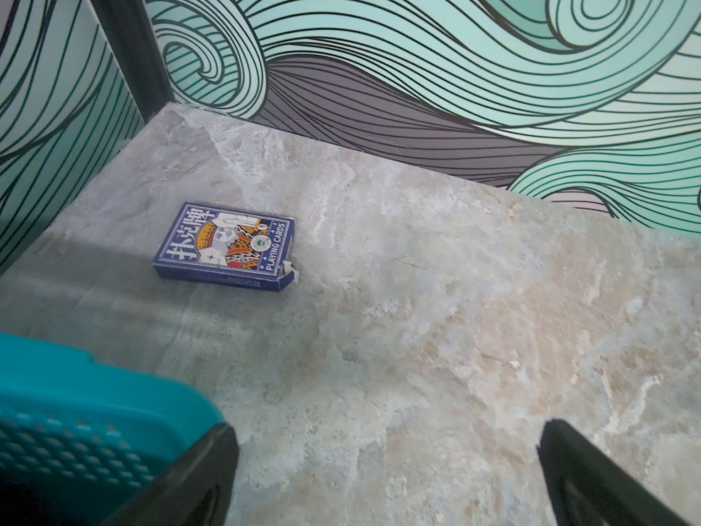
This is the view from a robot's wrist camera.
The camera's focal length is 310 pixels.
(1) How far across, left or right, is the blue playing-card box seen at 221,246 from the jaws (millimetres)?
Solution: 131 mm left.
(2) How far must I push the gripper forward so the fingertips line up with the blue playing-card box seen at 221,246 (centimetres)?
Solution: 15.4 cm.
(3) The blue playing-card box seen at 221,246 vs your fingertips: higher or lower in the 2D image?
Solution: Higher.
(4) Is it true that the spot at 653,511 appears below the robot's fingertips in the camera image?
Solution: Yes.
